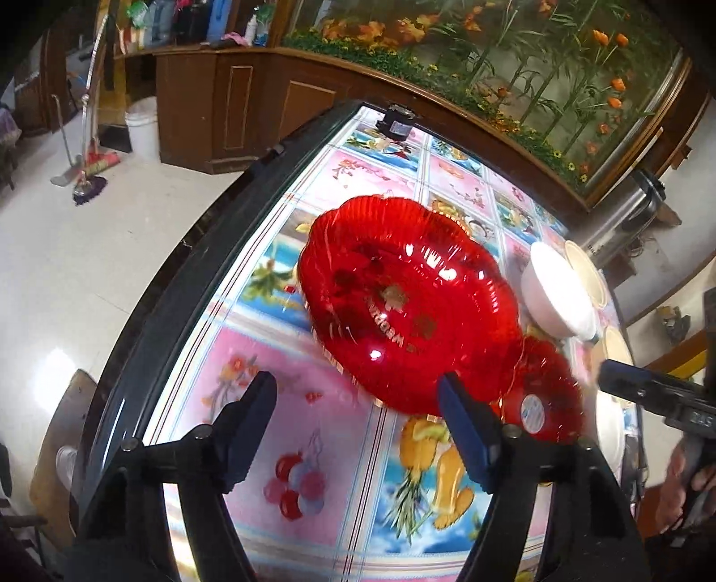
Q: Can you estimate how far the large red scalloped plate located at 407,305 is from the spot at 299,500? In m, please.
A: Approximately 0.189m.
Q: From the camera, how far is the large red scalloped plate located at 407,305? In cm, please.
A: Approximately 25.4cm.
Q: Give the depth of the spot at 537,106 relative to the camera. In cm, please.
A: Approximately 85.0cm.
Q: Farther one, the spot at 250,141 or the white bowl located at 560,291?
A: The spot at 250,141.
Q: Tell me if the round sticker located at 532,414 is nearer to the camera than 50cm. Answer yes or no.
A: Yes.
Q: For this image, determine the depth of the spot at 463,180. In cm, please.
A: Approximately 44.8cm.
